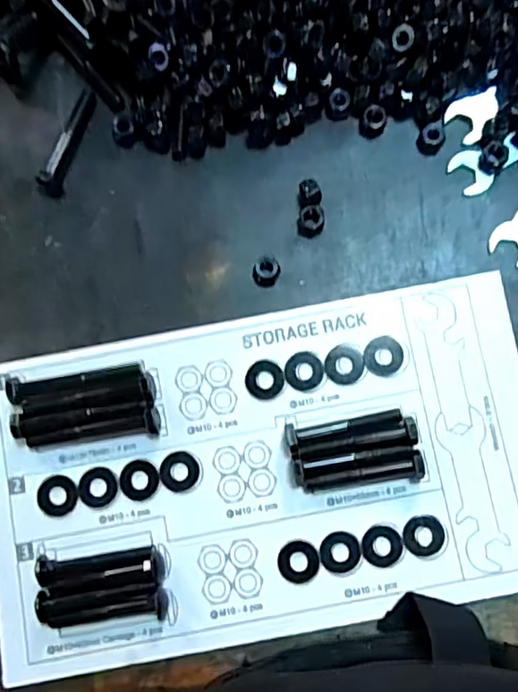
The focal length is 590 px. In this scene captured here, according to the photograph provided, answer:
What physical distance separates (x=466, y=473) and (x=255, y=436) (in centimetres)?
13.0

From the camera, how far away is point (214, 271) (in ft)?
1.277

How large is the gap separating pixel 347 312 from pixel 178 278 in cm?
11.1

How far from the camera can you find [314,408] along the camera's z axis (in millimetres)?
361

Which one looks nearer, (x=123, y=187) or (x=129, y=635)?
(x=129, y=635)

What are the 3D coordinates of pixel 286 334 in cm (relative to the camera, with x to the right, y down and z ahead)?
(1.7, -0.7, 37.1)

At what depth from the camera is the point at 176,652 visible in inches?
13.25

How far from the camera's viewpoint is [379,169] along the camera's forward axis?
1.307 ft

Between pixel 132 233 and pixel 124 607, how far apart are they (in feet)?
0.765

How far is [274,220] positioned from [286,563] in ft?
0.707

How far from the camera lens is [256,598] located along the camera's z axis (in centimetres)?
33.9

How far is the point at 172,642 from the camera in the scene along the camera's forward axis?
33.8 centimetres

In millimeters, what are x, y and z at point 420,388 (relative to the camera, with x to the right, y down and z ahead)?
(99, 26, 362)

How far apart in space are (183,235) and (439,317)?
17.3 cm

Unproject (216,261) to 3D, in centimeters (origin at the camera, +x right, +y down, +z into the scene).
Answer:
(-2.7, -5.4, 39.0)

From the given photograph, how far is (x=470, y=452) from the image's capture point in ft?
1.151

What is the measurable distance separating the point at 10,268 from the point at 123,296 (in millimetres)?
79

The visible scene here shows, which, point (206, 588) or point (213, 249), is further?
point (213, 249)

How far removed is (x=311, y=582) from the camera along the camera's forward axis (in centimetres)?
33.9

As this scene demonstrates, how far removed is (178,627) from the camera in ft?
1.113

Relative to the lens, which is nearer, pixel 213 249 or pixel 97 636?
pixel 97 636
